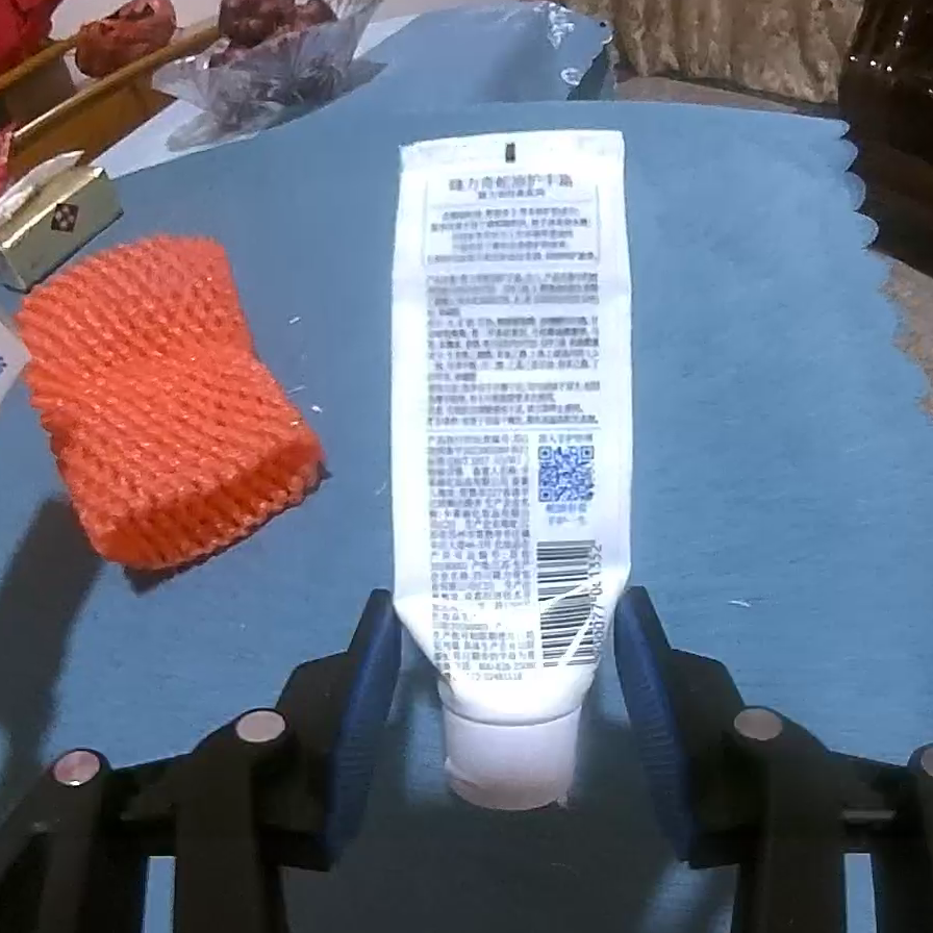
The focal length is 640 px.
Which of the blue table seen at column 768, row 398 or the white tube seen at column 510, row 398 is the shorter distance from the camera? the white tube
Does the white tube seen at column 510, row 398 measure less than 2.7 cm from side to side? no
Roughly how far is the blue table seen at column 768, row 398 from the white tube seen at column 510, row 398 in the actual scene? ~13.4 cm
